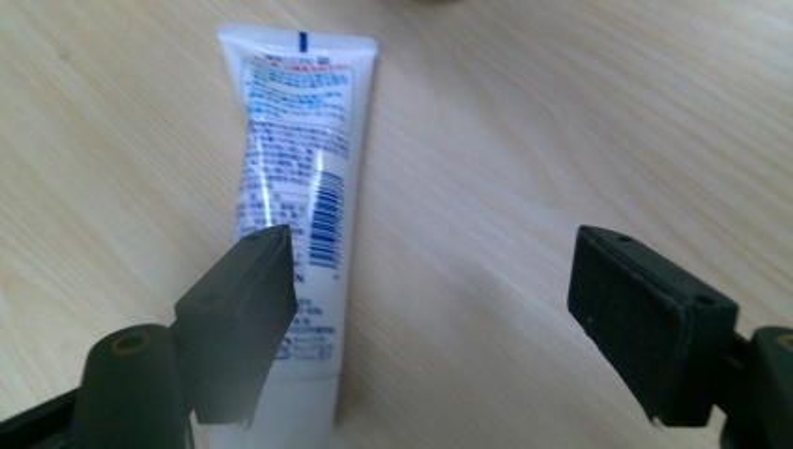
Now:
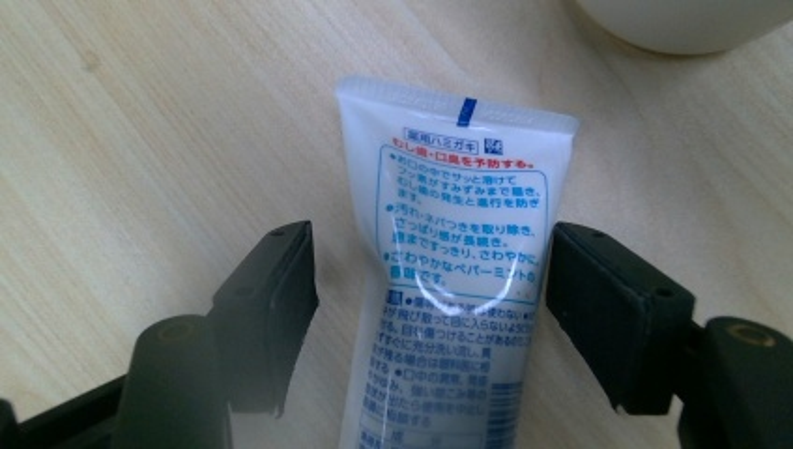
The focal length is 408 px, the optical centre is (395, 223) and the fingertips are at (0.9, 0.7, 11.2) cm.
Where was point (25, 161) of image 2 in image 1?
[18, 123]
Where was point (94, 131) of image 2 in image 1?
[66, 96]
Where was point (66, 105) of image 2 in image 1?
[47, 83]
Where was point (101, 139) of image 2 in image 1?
[72, 101]
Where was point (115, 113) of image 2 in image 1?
[81, 83]
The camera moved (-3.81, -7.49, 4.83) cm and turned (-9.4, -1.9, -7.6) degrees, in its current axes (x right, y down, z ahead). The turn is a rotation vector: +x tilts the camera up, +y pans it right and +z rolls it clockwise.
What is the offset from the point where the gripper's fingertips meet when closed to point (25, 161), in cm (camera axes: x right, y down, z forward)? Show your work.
Match in image 1: (18, 123)
Lens distortion: small
Without the rotation = (18, 123) rotated by (9.4, 1.9, 7.6) degrees = (40, 2)
Shift in y = 2 - 161 = -159 px
Pixels from centre = 2 - 223 = -221 px
Depth = (focal length * move down - pixels from centre * move ahead) / shift = (408 * (-7.49) - (-221) * 4.83) / (-159) = (-3055.92 - (-1067.43)) / (-159) = -1988.49 / (-159) = 12.5 cm
Right of the camera ~ -11.5 cm
Down from the camera ~ -1.9 cm
Offset = (right, down, depth) - fingertips = (-11.5, -1.9, 12.5) - (0.9, 0.7, 11.2) = (-12.4, -2.6, 1.3) cm
If I closed now, would that point be between the fingertips? no
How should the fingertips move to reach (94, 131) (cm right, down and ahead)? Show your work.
Match in image 1: (66, 96)
Lens distortion: small
Without the rotation = (66, 96) rotated by (9.4, 1.9, 7.6) degrees = (89, -23)
Shift in y = -23 - 131 = -154 px
Pixels from centre = -23 - 223 = -246 px
Depth = (focal length * move down - pixels from centre * move ahead) / shift = (408 * (-7.49) - (-246) * 4.83) / (-154) = (-3055.92 - (-1188.18)) / (-154) = -1867.74 / (-154) = 12.1 cm
Right of the camera = (x - centre x) * depth / focal length = (94 - 395) * 12.1 / 408 = -8.9 cm
Down from the camera = (y - centre y) * depth / focal length = (131 - 223) * 12.1 / 408 = -2.7 cm
Offset = (right, down, depth) - fingertips = (-8.9, -2.7, 12.1) - (0.9, 0.7, 11.2) = (-9.8, -3.4, 0.9) cm
If I closed now, would that point be between the fingertips? no
